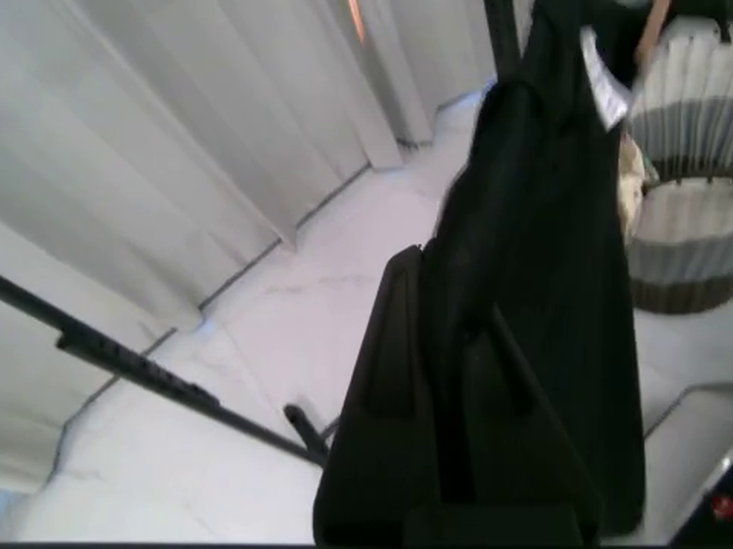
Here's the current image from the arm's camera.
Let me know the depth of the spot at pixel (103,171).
1.156 m, roughly.
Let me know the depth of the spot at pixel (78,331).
0.554 m, roughly.
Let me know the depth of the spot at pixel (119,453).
1.372 m, roughly.
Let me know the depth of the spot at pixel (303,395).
1.274 m, roughly.
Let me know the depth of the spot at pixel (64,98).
1.023 m, roughly.
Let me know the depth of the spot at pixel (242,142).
1.327 m, roughly.
